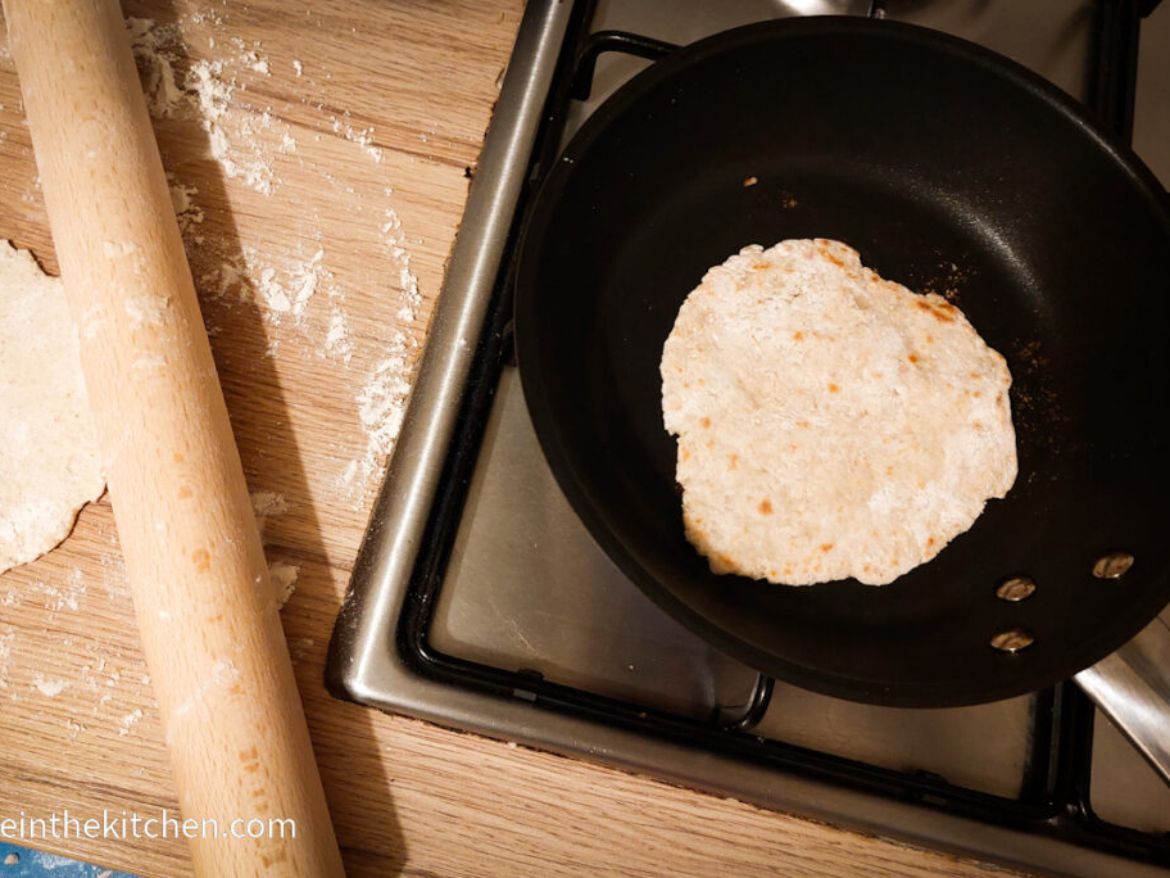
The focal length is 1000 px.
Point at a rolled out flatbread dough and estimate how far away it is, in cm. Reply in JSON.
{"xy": [829, 419], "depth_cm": 39.3}
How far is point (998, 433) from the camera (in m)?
0.395
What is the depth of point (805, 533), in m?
0.382
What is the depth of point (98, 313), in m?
0.349
